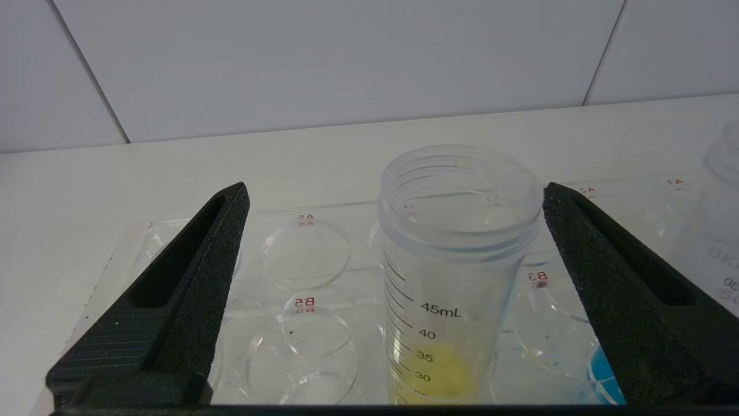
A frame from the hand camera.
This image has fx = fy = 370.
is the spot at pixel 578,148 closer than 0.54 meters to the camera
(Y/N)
Y
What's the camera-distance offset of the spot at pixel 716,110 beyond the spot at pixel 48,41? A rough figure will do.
0.07 meters
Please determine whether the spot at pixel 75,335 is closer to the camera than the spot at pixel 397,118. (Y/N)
Y
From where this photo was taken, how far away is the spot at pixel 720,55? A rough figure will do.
0.32 meters
